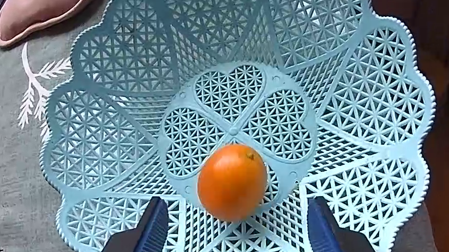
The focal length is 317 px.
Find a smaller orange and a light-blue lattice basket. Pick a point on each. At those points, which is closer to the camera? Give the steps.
Smaller orange: at (231, 181), depth ≈ 14.8 cm
Light-blue lattice basket: at (342, 46), depth ≈ 19.0 cm
Comparison: 14.8 < 19.0
Closer: smaller orange
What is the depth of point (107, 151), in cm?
19.3
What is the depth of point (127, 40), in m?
0.209
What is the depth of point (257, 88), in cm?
21.5
